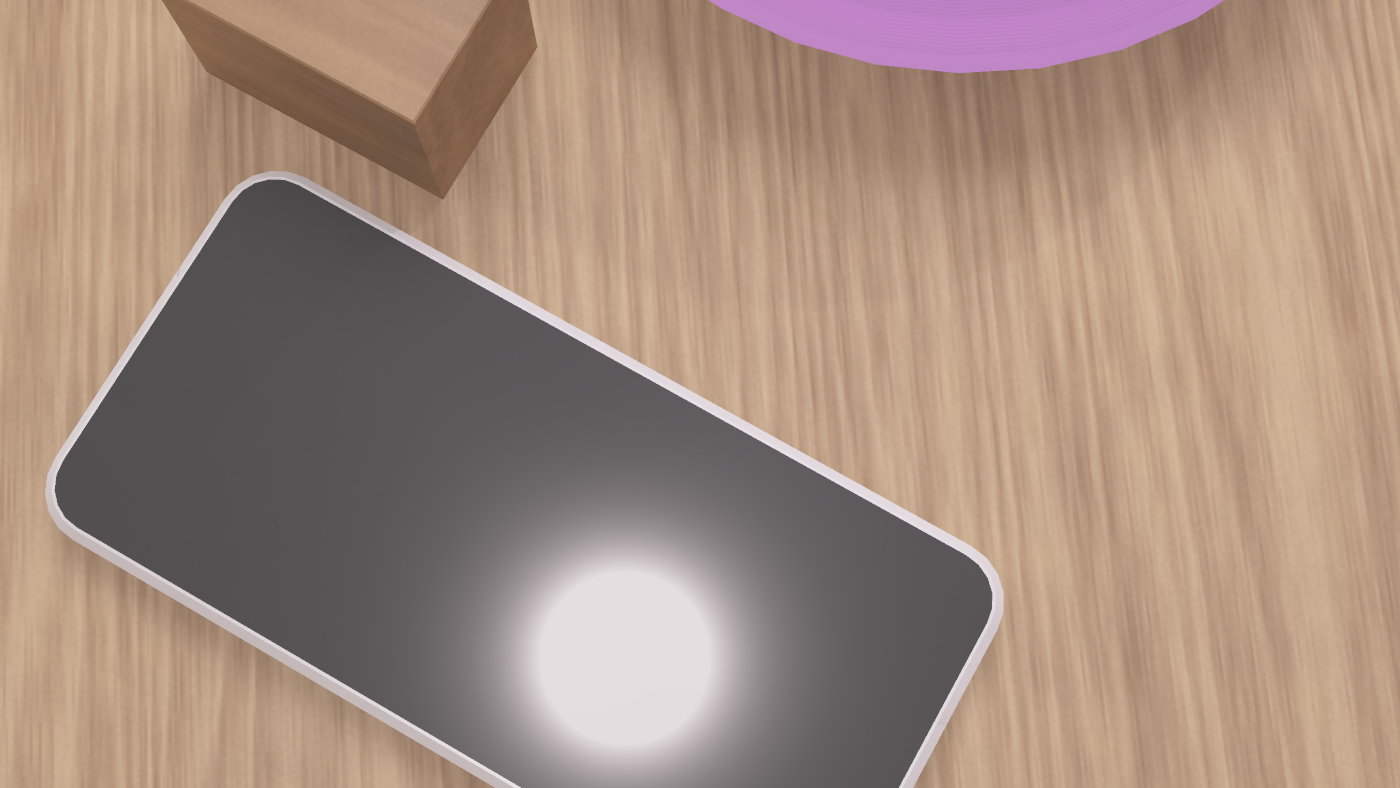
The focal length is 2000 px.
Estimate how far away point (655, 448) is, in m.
0.318
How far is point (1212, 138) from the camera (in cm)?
33.9
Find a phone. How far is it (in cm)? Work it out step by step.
Location: (509, 524)
Edges: (135, 335), (921, 771)
Apparent size = sqrt((921 - 135)^2 + (771 - 335)^2) = 899 px
True size ≈ 14.3 cm
Depth = focal length * true size / apparent size = 2000 * 14.3 / 899 = 31.8 cm
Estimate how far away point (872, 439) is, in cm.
32.7
